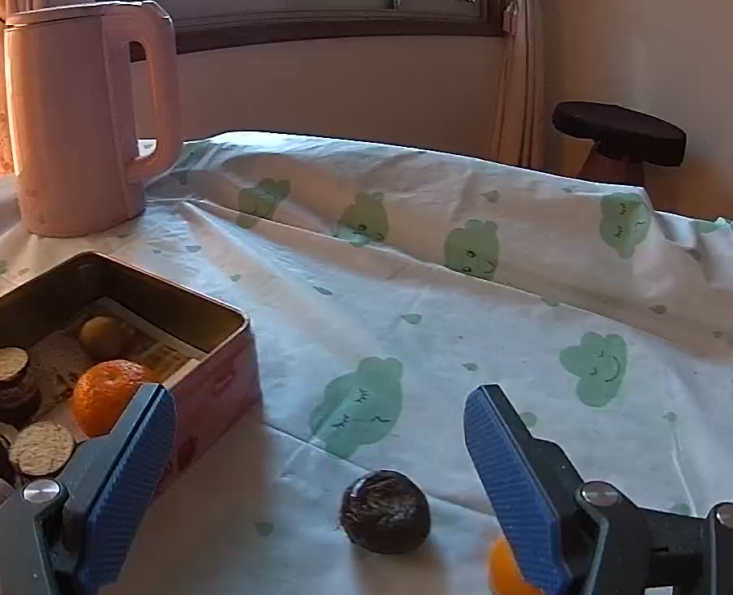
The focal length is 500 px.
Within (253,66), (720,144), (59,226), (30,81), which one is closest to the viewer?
(30,81)

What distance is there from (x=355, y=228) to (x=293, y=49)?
1.159 m

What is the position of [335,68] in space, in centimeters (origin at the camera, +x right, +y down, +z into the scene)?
(-8.9, -73.2, 148.0)

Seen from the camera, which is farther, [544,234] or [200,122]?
[200,122]

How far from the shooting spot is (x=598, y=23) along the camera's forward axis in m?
1.993

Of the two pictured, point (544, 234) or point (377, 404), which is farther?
point (544, 234)

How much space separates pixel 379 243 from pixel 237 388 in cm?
19.8

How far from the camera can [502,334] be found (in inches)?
12.37

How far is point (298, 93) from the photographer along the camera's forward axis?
4.649 ft

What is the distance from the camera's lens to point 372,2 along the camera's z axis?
1.569 m

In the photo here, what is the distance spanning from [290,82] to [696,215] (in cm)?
200.8

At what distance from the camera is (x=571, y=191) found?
37.1 cm

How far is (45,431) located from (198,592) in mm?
99

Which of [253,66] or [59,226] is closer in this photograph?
[59,226]

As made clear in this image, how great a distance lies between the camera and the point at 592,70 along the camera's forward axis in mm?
2129

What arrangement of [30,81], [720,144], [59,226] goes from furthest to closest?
[720,144] > [59,226] > [30,81]

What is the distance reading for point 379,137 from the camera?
1.751 metres

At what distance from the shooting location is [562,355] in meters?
0.296

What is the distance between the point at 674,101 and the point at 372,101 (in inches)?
59.37

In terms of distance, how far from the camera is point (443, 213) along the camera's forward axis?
1.265ft

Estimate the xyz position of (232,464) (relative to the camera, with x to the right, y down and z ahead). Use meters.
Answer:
(-0.062, 0.080, 0.221)

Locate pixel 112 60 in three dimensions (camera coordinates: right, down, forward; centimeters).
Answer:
(-22.1, -20.7, 36.0)

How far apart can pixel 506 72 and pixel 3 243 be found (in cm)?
223.8
